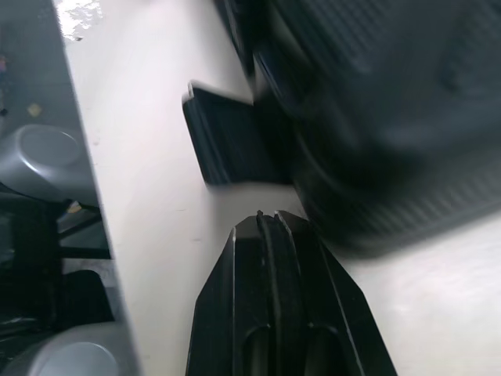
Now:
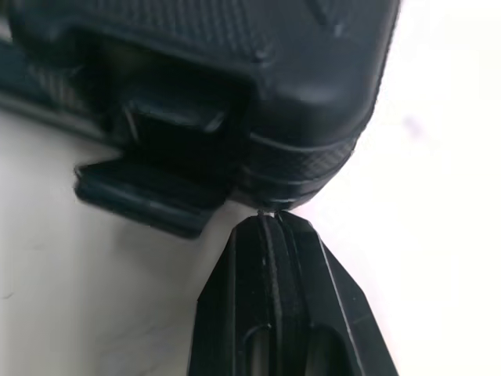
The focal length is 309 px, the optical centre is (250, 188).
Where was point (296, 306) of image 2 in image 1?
on the gripper
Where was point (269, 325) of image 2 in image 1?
on the gripper
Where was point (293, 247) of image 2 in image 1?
on the gripper
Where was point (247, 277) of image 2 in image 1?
on the gripper
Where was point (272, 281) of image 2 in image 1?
on the gripper
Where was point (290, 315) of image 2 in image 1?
on the gripper
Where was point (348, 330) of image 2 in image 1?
on the gripper
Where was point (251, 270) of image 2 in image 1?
on the gripper
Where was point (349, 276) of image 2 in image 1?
on the gripper
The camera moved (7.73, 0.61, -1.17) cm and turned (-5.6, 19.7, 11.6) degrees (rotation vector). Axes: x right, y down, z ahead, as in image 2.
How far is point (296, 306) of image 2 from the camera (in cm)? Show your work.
In image 1: it moves with the camera, so can't triangulate
Estimated depth ≈ 5.7 cm
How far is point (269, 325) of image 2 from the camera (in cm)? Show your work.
In image 1: it moves with the camera, so can't triangulate
Estimated depth ≈ 5.4 cm
